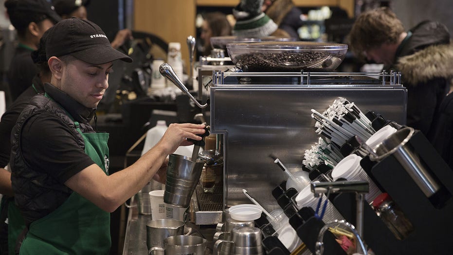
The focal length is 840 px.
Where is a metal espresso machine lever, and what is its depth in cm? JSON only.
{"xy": [177, 82], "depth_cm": 246.3}
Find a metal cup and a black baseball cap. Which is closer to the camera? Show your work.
Metal cup: pixel (407, 159), depth ≈ 204.5 cm
Black baseball cap: pixel (81, 42), depth ≈ 239.1 cm
Depths: 204.5 < 239.1
Closer: metal cup
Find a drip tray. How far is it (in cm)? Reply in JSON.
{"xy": [208, 205], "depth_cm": 253.9}
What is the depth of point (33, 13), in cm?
361.9
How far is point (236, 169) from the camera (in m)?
2.395
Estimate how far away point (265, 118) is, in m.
2.377
